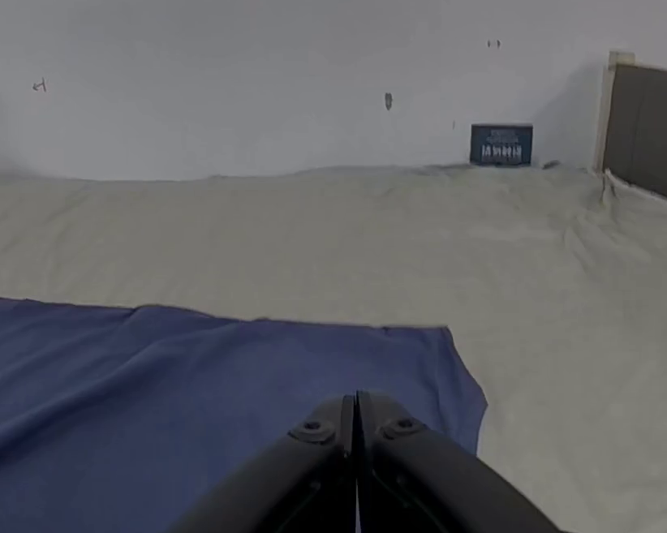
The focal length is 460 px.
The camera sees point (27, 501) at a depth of 31.5 centimetres.
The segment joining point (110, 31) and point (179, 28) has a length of 19.6 centimetres.
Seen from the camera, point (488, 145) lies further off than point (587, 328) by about 64.1 centimetres.
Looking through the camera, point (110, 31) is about 99.9 centimetres away.
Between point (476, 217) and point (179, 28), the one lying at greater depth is point (179, 28).
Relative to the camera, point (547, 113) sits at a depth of 109.9 centimetres.
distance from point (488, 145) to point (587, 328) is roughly 76.2 centimetres
